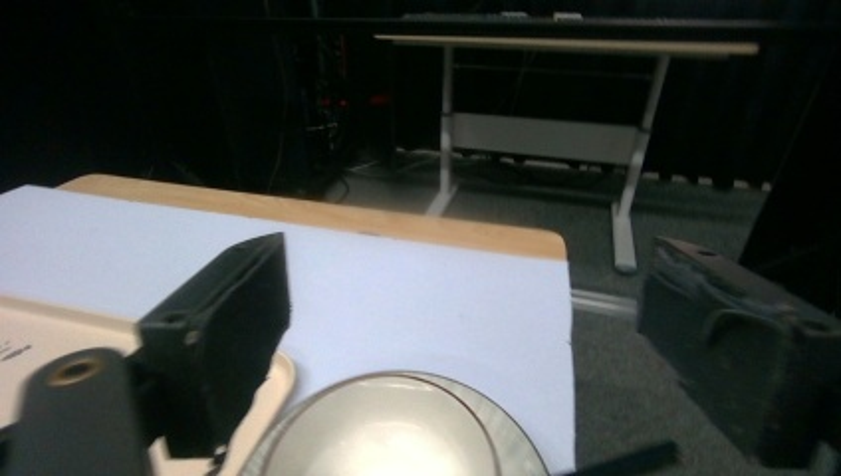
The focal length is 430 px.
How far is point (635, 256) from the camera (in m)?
1.576
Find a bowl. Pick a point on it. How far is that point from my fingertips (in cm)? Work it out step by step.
Where the fingertips would meet: at (453, 262), depth ≈ 11.2 cm
Bowl: at (387, 423), depth ≈ 24.2 cm
Forward = object depth - fingertip depth = 24.2 - 11.2 = 13.0 cm
Right of the fingertips ≈ -2.7 cm
Down from the fingertips ≈ 9.8 cm
Distance = sqrt(forward^2 + right^2 + down^2) = sqrt(13.0^2 + (-2.7)^2 + 9.8^2) = 16.5 cm
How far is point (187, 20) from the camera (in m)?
1.259
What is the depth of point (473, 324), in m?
0.398
